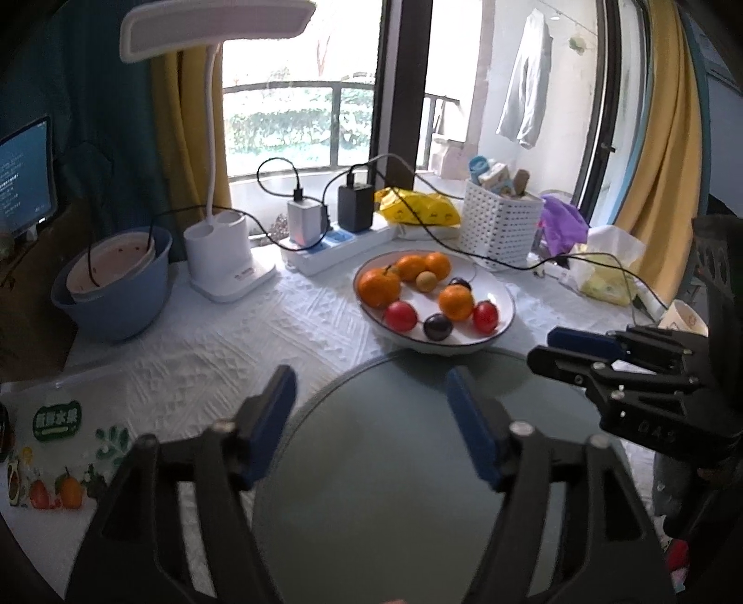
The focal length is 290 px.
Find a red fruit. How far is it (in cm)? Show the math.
Position in the image: (400, 315)
Edges: (389, 305), (412, 328)
Span in the image = √((412 − 389)² + (328 − 305)²) = 33 px
Actual span ≈ 3.1 cm
Distance = focal length × actual span / span in the image = 290 × 3.1 / 33 = 27.2 cm
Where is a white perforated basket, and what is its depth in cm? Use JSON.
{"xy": [499, 227], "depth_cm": 35.2}
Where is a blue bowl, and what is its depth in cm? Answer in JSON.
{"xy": [130, 305], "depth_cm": 20.3}
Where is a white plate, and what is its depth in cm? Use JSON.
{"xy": [463, 267], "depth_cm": 35.5}
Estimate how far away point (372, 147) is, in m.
0.476
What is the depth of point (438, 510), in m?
0.147
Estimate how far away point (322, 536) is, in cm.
12.9
